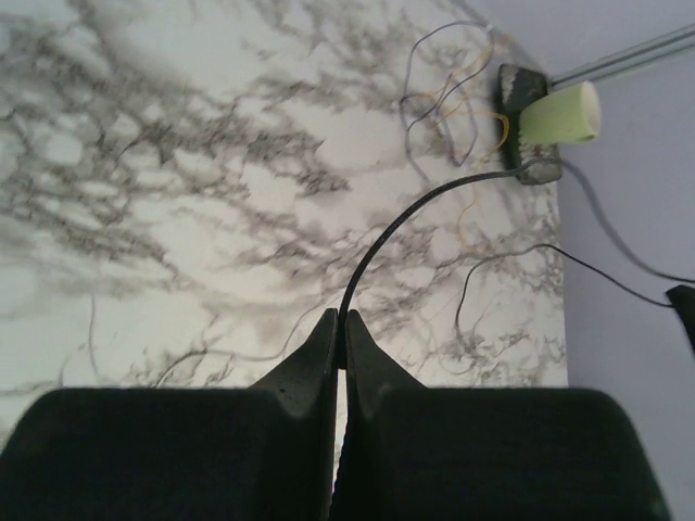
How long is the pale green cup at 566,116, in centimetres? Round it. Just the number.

12

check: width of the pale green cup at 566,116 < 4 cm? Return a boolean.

False

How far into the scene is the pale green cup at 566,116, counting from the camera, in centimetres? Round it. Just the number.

65

